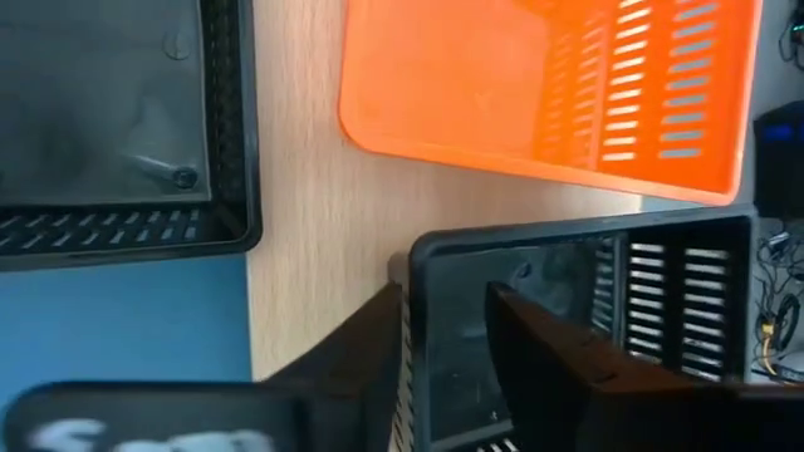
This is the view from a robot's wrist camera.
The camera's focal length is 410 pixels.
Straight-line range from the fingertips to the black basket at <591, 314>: 13 cm.
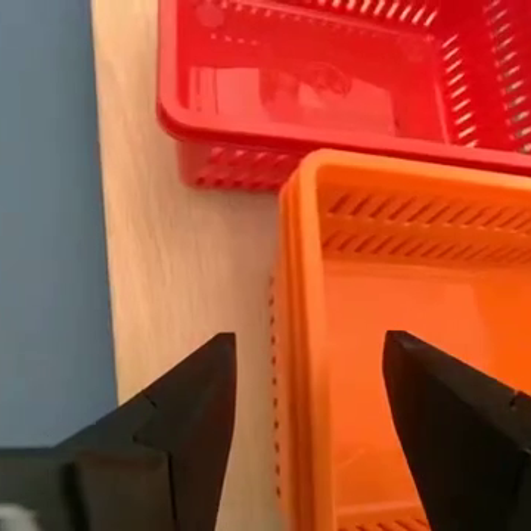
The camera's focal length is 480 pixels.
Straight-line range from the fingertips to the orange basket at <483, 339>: 12 cm.
